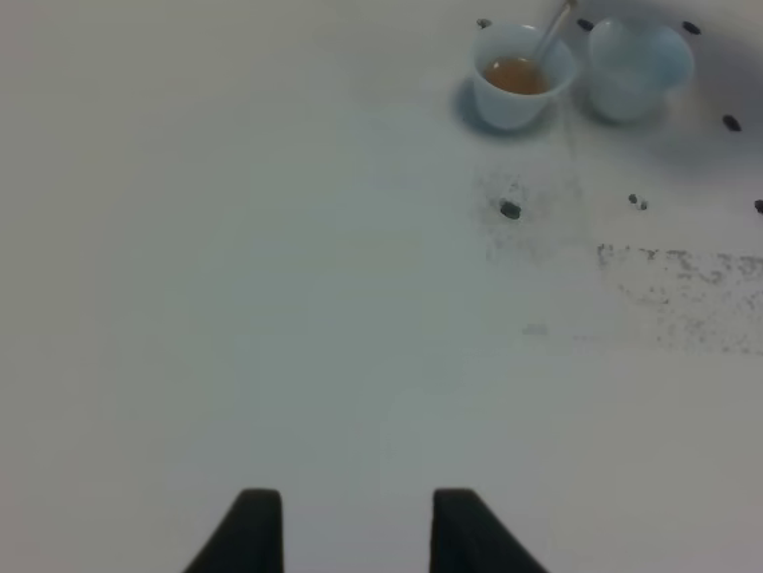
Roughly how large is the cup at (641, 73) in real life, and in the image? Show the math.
Physical size ~ 5.5 cm
Endpoints: (641, 20), (641, 117)
Size in pixels = 117 - 20 = 97 px
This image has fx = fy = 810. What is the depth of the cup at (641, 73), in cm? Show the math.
Distance = focal length * physical size / size in pixels = 810 * 5.5 / 97 = 45.9 cm
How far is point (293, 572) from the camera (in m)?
0.338
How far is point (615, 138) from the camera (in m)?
0.478
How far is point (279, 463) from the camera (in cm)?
36.1
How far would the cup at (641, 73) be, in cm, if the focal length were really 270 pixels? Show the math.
Distance = focal length * physical size / size in pixels = 270 * 5.5 / 97 = 15.3 cm
